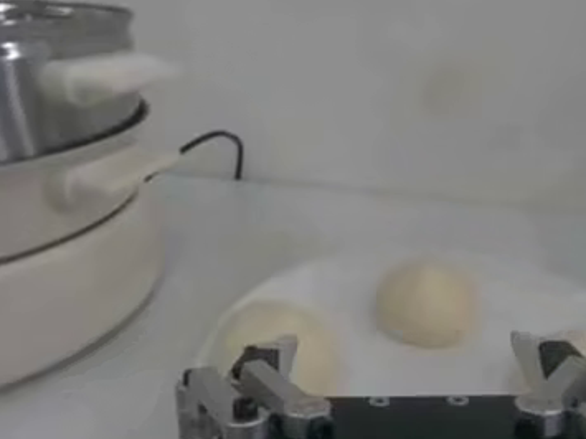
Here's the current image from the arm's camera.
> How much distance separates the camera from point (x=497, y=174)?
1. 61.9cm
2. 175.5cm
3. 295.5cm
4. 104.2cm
1
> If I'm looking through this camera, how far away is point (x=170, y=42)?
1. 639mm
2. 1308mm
1
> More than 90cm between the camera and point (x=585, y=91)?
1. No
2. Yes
1
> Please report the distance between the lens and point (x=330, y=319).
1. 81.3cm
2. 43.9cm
2
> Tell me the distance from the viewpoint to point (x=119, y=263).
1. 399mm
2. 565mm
1
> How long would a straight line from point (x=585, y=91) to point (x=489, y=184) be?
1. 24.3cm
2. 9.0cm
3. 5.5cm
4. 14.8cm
4
